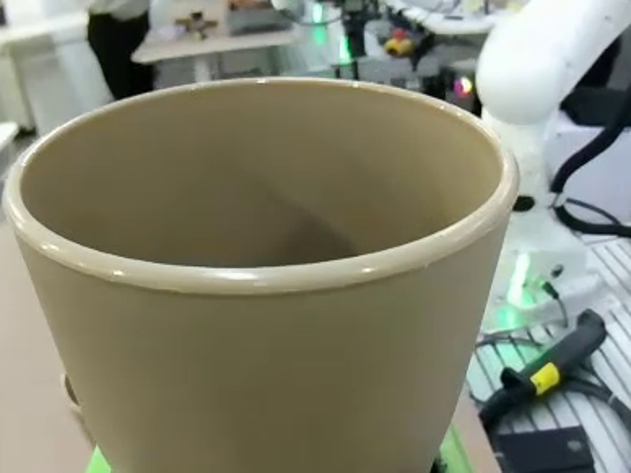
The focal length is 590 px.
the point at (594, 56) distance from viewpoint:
63.9 centimetres
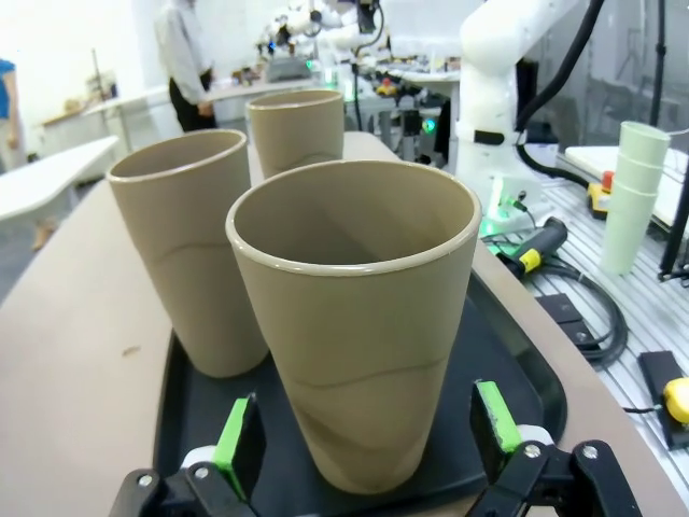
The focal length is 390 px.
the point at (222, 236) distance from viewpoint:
21.0 centimetres
